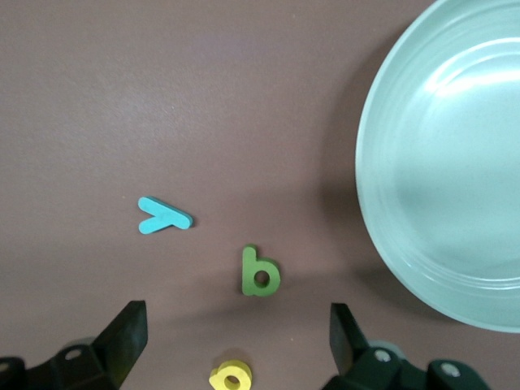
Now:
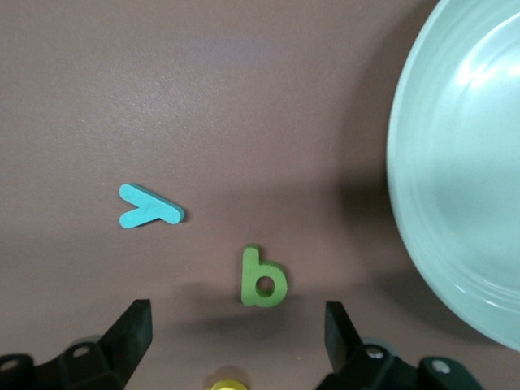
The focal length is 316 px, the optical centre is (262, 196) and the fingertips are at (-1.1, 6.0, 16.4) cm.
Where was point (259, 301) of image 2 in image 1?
[257, 292]
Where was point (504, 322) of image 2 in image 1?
[459, 302]
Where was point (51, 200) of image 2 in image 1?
[80, 212]
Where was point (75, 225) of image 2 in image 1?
[101, 232]
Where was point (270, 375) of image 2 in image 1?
[268, 355]
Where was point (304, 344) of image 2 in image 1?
[296, 328]
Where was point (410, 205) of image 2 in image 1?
[377, 208]
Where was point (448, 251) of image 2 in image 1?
[412, 245]
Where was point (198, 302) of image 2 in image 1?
[205, 295]
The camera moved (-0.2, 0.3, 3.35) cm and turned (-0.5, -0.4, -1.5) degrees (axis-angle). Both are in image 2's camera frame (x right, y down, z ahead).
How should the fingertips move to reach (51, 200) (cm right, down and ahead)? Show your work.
Same point in image 1: (80, 212)
Lens distortion: small
With the camera's turn undone = (80, 212) rotated by (0.5, 0.4, 1.5) degrees = (83, 204)
Shift in x = 83 − 51 = 32 px
Pixels from centre = 83 − 262 = -179 px
Depth = (focal length × move right − pixels from centre × move ahead) / shift = (316 × (-0.2) − (-179) × 3.35) / 32 = (-63.2 − (-599.65)) / 32 = 536.45 / 32 = 16.8 cm
Right of the camera = (x − centre x) × depth / focal length = (51 − 262) × 16.8 / 316 = -11.2 cm
Down from the camera = (y − centre y) × depth / focal length = (200 − 196) × 16.8 / 316 = 0.2 cm
From the fingertips = (right, down, depth) − fingertips = (-11.2, 0.2, 16.8) − (-1.1, 6.0, 16.4) = (-10.1, -5.8, 0.4) cm
Would closing now pinch that exact spot? no
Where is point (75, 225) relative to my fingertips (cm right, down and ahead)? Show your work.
Same point in image 1: (101, 232)
Lens distortion: small
With the camera's turn undone = (101, 232) rotated by (0.5, 0.4, 1.5) degrees = (103, 225)
Shift in x = 103 − 75 = 28 px
Pixels from centre = 103 − 262 = -159 px
Depth = (focal length × move right − pixels from centre × move ahead) / shift = (316 × (-0.2) − (-159) × 3.35) / 28 = (-63.2 − (-532.65)) / 28 = 469.45 / 28 = 16.8 cm
Right of the camera = (x − centre x) × depth / focal length = (75 − 262) × 16.8 / 316 = -9.9 cm
Down from the camera = (y − centre y) × depth / focal length = (225 − 196) × 16.8 / 316 = 1.5 cm
From the fingertips = (right, down, depth) − fingertips = (-9.9, 1.5, 16.8) − (-1.1, 6.0, 16.4) = (-8.8, -4.5, 0.4) cm
Would closing now pinch that exact spot? no
